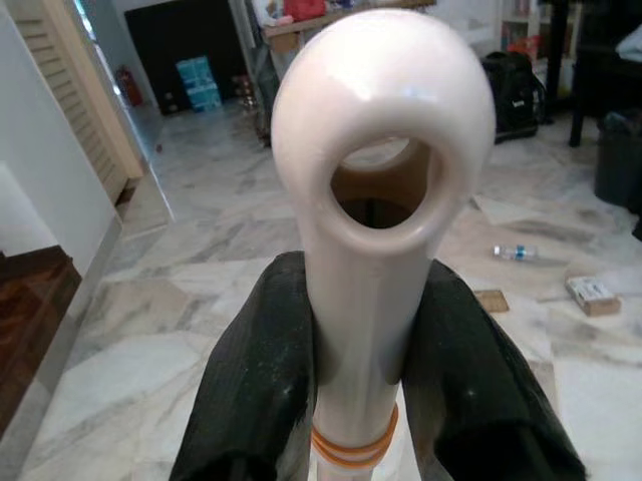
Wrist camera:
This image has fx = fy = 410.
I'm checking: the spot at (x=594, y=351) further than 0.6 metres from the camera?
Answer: yes
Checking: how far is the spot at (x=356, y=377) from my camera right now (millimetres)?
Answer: 79 millimetres.
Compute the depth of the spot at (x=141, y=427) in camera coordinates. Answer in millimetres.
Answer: 1017 millimetres, roughly.
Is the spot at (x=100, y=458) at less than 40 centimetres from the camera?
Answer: no
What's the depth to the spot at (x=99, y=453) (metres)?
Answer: Maybe 0.98 metres.
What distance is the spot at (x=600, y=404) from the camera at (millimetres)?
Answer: It's roughly 873 millimetres from the lens.
